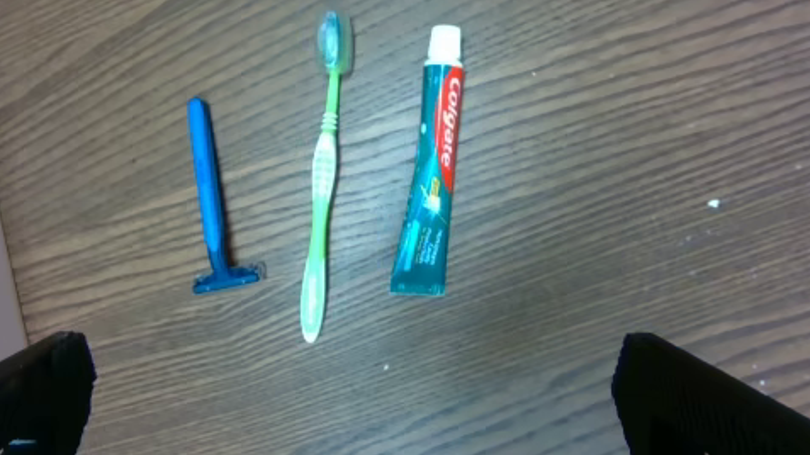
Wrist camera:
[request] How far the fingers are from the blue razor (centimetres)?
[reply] 23.6 cm
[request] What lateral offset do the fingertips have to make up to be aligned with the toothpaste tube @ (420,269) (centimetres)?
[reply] Right 3.9 cm
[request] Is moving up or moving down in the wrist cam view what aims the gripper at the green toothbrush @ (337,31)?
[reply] Up
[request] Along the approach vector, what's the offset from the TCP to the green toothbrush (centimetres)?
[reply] 23.9 cm
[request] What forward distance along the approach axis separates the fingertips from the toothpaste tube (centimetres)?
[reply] 17.4 cm
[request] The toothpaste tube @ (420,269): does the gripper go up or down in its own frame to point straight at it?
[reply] Down
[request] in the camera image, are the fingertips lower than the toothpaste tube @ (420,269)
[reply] Yes
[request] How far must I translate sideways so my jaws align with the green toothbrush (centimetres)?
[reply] Left 0.6 cm
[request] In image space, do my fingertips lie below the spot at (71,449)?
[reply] No
